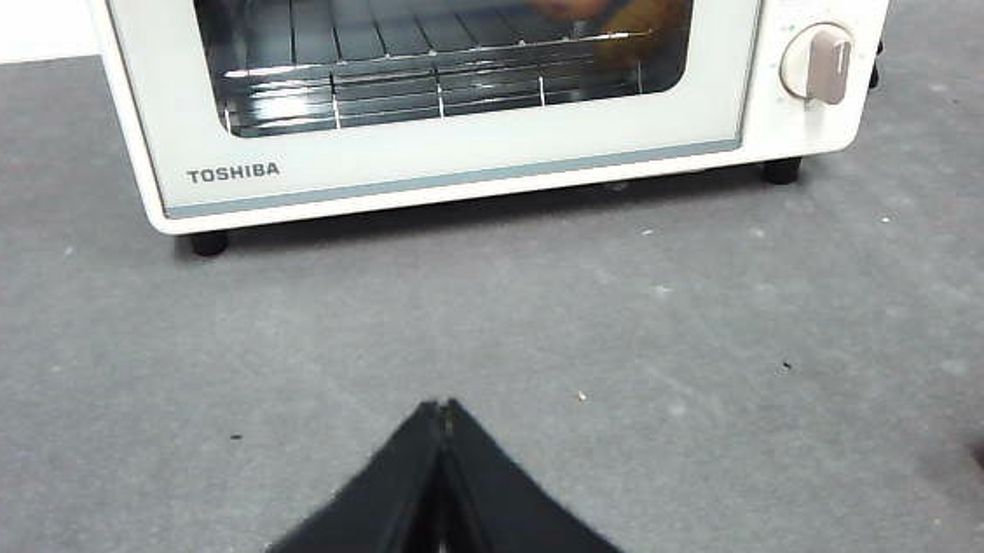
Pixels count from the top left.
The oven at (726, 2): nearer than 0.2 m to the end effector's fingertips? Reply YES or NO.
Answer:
NO.
